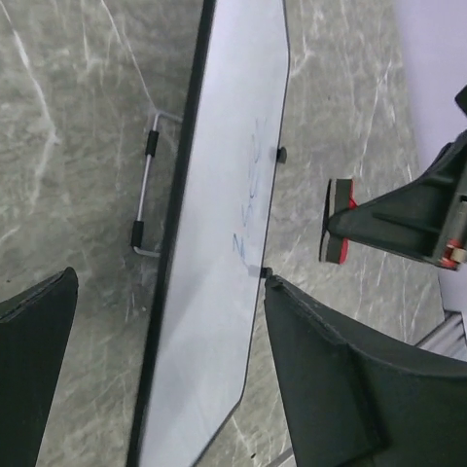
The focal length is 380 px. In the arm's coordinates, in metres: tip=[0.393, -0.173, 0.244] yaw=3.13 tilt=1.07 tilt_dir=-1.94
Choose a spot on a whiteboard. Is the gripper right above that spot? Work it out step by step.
Whiteboard: at (196, 362)
Where the gripper would land: (43, 271)
Gap right in the image ≈ 0.058 m
Gap up in the image ≈ -0.052 m
Image right, in the arm's axes = (cos(yaw), sin(yaw)) = (cos(3.13), sin(3.13)) = (-1.000, 0.012)
Image up, in the arm's axes = (-sin(yaw), cos(yaw)) = (-0.012, -1.000)
Move = gap right * image right + gap up * image up = 0.058 * (-1.000, 0.012) + (-0.052) * (-0.012, -1.000) = (-0.057, 0.053) m
Goal = tip + move = (0.393, -0.173) + (-0.057, 0.053) = (0.336, -0.120) m
Distance to move = sqrt((-0.057)^2 + 0.053^2) = 0.078 m
Lined up (within 0.02 m)? 0.078 >= 0.02, so no
